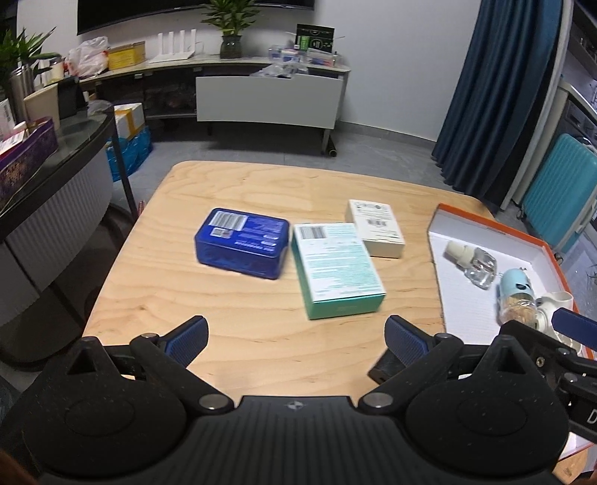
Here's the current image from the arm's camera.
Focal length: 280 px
Input: Who's farther from the camera here, the spot at pixel column 423, row 308 or the spot at pixel column 463, row 168?
Output: the spot at pixel column 463, row 168
Input: How far does the camera sit from the spot at pixel column 401, row 105? [m]
Output: 1.45 m
Input: How far off is the spot at pixel column 376, row 206 from whoever took this picture? [m]
Output: 0.35 m
